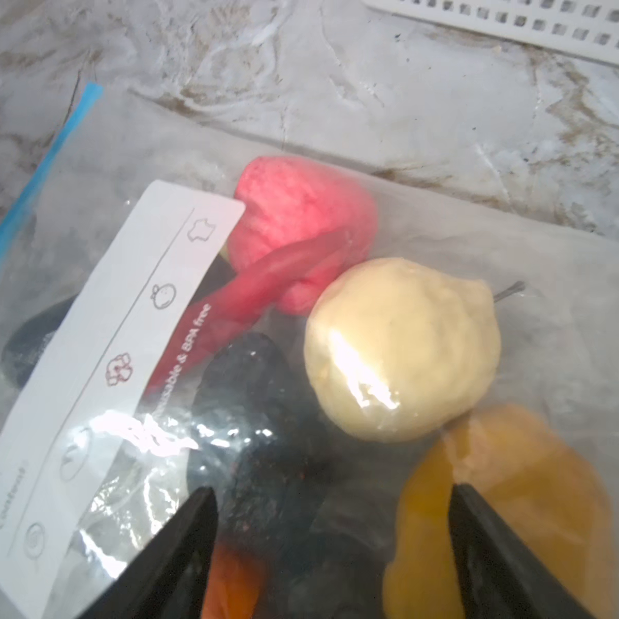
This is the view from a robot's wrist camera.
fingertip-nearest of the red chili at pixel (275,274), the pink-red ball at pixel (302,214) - The red chili.
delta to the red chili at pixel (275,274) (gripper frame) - 2.0cm left, 4.1cm up and 5.4cm forward.
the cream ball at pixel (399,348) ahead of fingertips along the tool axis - 3.1cm.
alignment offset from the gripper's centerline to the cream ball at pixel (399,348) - 2.2cm right and 2.6cm up.
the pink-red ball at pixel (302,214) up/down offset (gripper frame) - 5.7cm up.
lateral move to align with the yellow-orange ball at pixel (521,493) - 5.5cm right.
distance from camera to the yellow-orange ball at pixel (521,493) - 10.1cm.
